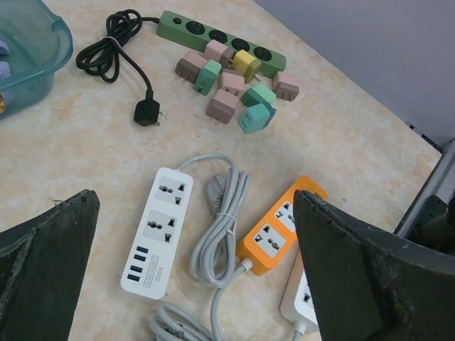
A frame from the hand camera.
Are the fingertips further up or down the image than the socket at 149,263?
up

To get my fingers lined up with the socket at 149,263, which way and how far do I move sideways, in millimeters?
49 mm to the left

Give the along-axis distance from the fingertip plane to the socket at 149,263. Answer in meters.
0.061 m

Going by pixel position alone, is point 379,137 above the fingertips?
yes

